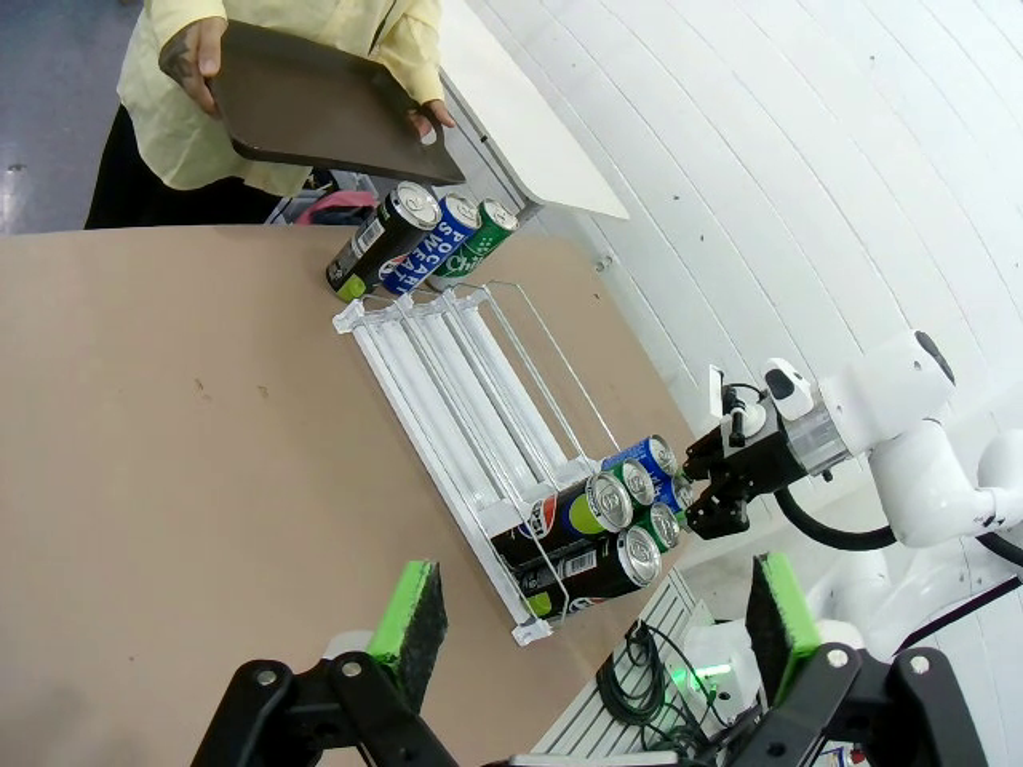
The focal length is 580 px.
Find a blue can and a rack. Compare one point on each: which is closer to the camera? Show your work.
Blue can: pixel (459, 214), depth ≈ 59.1 cm
Rack: pixel (445, 352), depth ≈ 66.4 cm
Depths: 59.1 < 66.4
Closer to the camera: blue can
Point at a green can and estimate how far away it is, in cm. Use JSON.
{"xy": [499, 222], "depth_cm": 64.7}
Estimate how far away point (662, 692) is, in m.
0.85
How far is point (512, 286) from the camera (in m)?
0.87
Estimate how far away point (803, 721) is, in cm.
7.1
